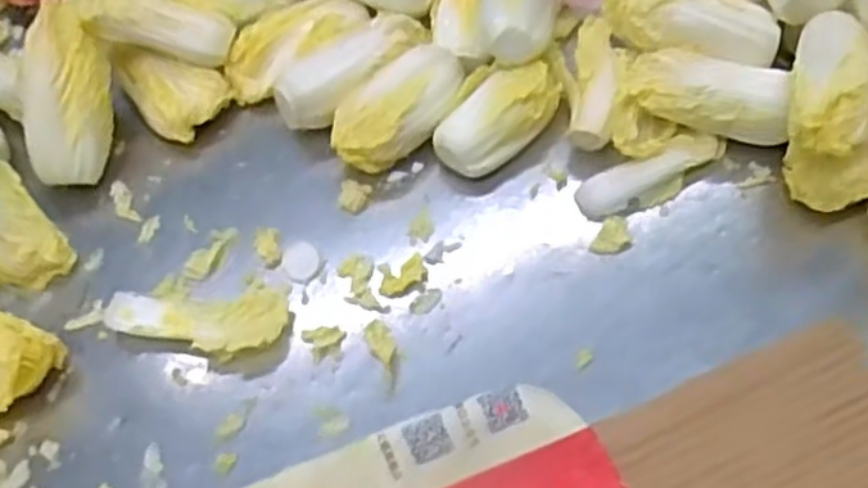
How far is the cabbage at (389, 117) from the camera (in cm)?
60.1
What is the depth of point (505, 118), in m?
0.571
